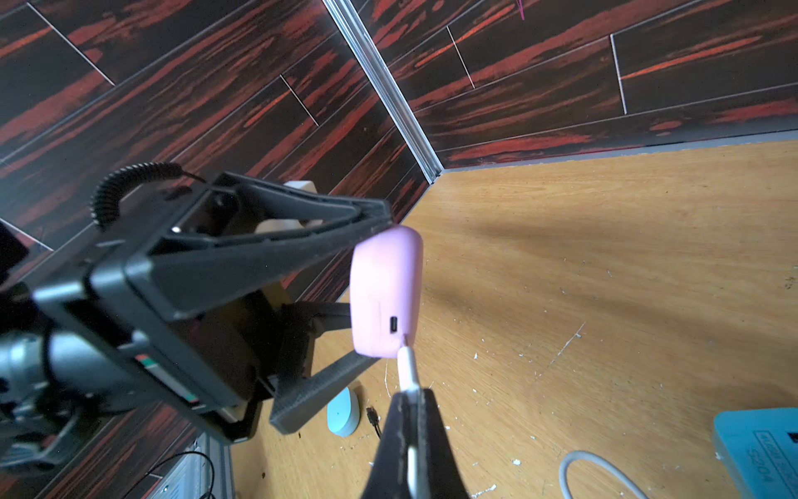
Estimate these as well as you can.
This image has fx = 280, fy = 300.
Prompt: the lilac headset case how wide
Measure in cm. No need to be exact.
Response: ~3 cm

Prompt: The lilac headset case, length end to end, in cm? No need to be exact.
Response: ~5 cm

